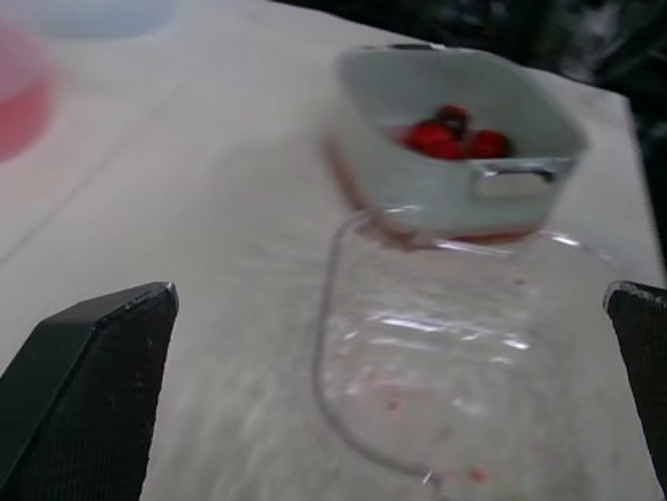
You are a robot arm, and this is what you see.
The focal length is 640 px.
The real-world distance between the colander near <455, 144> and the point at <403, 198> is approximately 10.8 cm.
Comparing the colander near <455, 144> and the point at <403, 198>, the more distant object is the colander near <455, 144>.
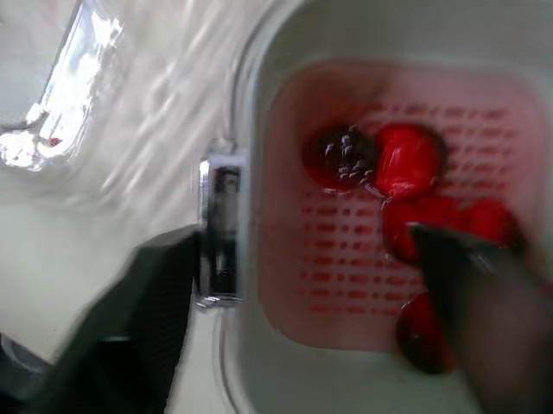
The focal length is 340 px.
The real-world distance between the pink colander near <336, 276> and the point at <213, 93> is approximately 10.3 cm.
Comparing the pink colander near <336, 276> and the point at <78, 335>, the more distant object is the pink colander near <336, 276>.
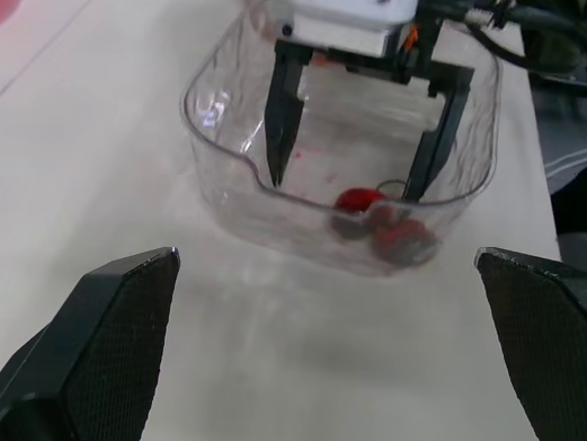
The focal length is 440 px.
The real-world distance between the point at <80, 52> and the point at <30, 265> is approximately 20.1 cm.
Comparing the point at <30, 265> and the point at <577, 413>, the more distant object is the point at <30, 265>.
